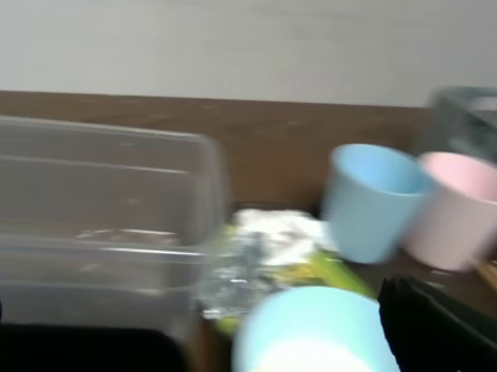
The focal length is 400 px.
How far forward is the pale pink cup near (x=487, y=186), measured from the fingertips along where the gripper points? No need to be exact.
Answer:
Something like 22 cm.
How far forward is the light blue cup near (x=377, y=191), measured from the fingertips along where the gripper points? No need to be exact.
Answer:
Something like 18 cm.
State whether the light blue cup near (x=377, y=191) appears left or right of the gripper.
Answer:
right
In order to align with the pale pink cup near (x=487, y=186), should the arm translate left or right?
Answer:
Right, I think.
